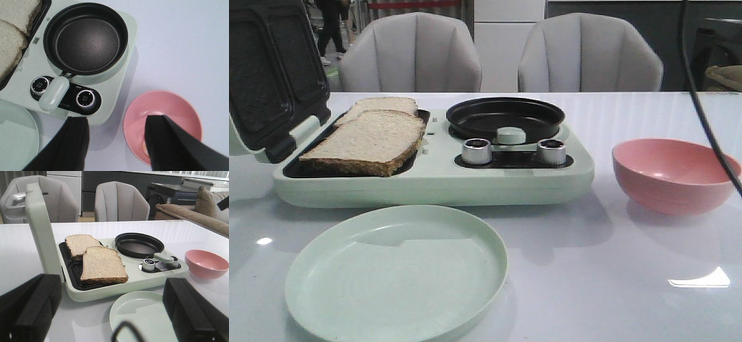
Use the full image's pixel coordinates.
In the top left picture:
Is the pink bowl at (161, 103) less than 7 in from the camera?
no

Depth to the spot at pixel (83, 64), please. Use inches. Use a full sentence.
The spot at pixel (83, 64) lies at roughly 13.6 in from the camera.

Is it the spot at pixel (77, 106) or the spot at pixel (160, 126) that's farther from the camera? Use a full sentence.
Between the spot at pixel (77, 106) and the spot at pixel (160, 126), the greater distance from the camera belongs to the spot at pixel (77, 106).

What's the z-distance of the spot at pixel (1, 61) from the camera? Use inches. Use a full sentence.
The distance between the lens and the spot at pixel (1, 61) is 13.0 in.

Say which is more distant from the camera: the spot at pixel (150, 135) or the spot at pixel (54, 19). Use a full sentence.
Comparing the spot at pixel (54, 19) and the spot at pixel (150, 135), the more distant object is the spot at pixel (54, 19).

Estimate the real-world distance between the spot at pixel (160, 126) and the pink bowl at (161, 103). Use inches. Use a full sentence.
Measured point to point, the spot at pixel (160, 126) and the pink bowl at (161, 103) are 9.7 in apart.

In three-dimensional space, how far apart are the spot at pixel (83, 64) and the spot at pixel (150, 135)? Use inches. Use a full sentence.
The actual distance between the spot at pixel (83, 64) and the spot at pixel (150, 135) is close to 10.6 in.

